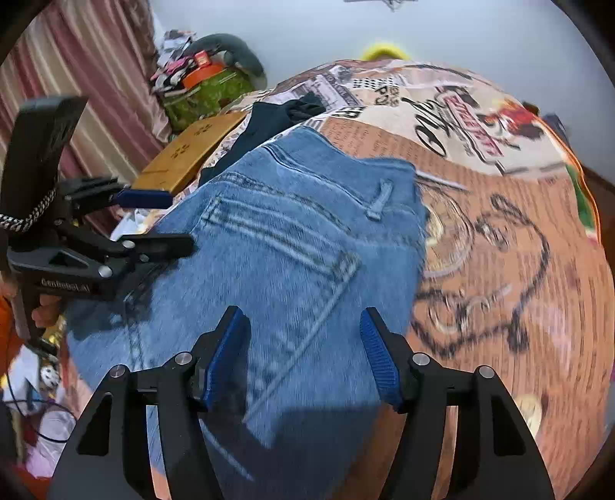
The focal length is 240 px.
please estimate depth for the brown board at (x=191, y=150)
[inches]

The camera is 26.5 inches from the brown board at (x=191, y=150).

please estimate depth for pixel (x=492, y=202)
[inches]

The camera is 8.9 inches from pixel (x=492, y=202).

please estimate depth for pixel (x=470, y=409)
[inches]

The camera is 2.0 inches from pixel (x=470, y=409).

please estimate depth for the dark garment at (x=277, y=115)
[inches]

The camera is 13.2 inches from the dark garment at (x=277, y=115).

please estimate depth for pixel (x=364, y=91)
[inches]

The camera is 19.7 inches from pixel (x=364, y=91).

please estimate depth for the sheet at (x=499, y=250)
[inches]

The camera is 7.0 inches from the sheet at (x=499, y=250).

